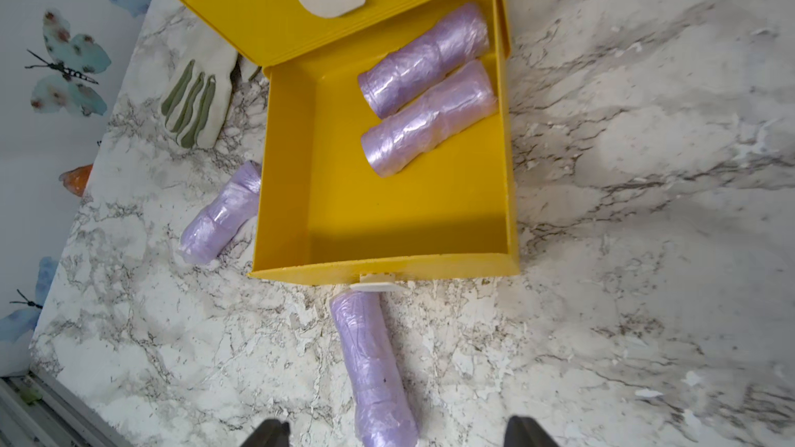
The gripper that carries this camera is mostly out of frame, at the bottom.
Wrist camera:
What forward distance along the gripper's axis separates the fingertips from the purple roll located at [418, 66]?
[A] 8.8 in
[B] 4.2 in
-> A
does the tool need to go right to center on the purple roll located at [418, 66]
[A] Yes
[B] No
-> A
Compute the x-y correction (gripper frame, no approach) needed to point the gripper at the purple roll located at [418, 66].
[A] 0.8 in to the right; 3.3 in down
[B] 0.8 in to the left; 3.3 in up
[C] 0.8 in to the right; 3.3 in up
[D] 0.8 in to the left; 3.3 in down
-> C
